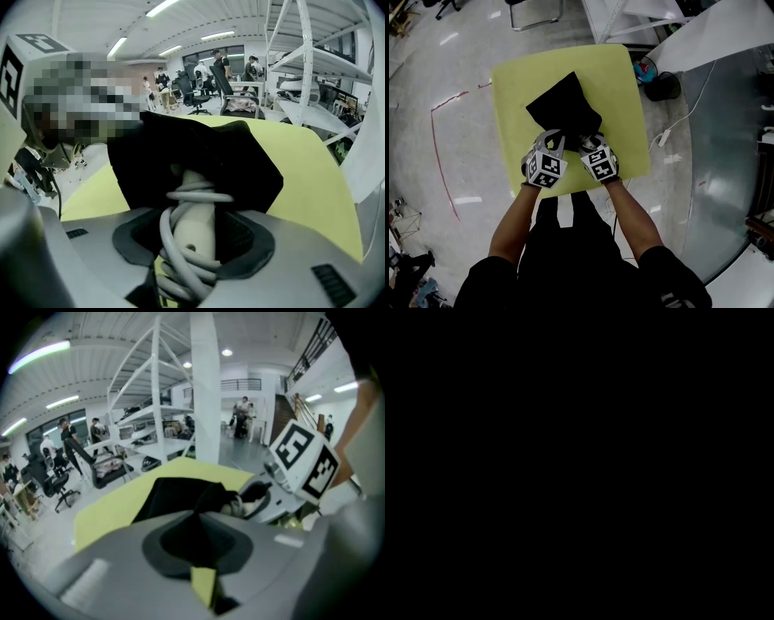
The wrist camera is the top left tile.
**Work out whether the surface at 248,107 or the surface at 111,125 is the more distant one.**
The surface at 248,107.

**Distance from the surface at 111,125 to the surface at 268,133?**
Approximately 36.6 centimeters.

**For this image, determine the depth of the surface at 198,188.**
Approximately 9.6 centimeters.

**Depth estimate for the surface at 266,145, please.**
Approximately 23.3 centimeters.

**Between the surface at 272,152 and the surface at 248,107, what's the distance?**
Approximately 112.3 centimeters.

